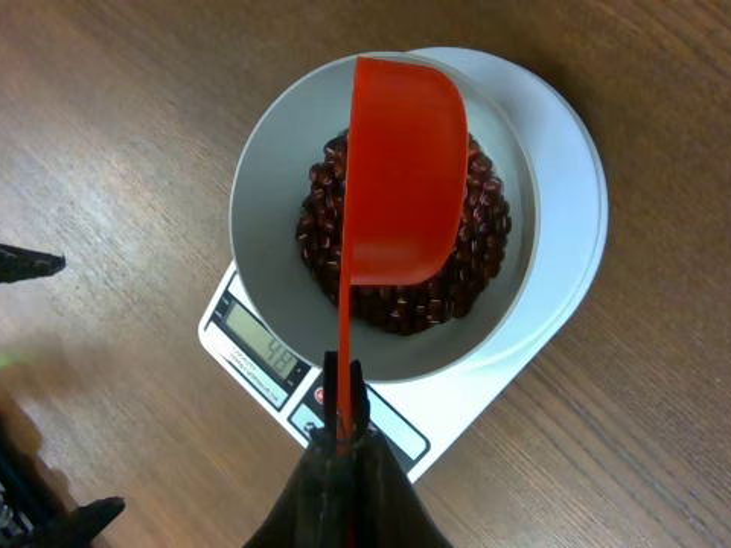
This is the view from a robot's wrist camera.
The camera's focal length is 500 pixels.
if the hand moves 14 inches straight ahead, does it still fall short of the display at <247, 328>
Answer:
No
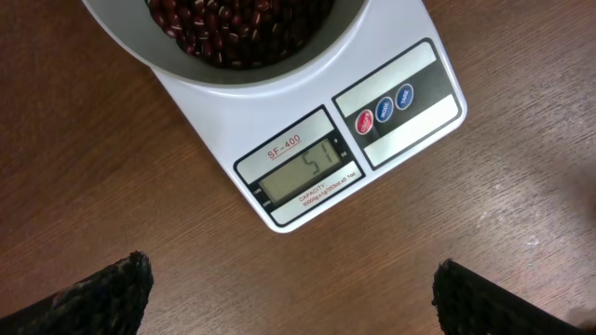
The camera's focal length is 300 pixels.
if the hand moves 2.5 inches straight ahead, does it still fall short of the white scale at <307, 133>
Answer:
Yes
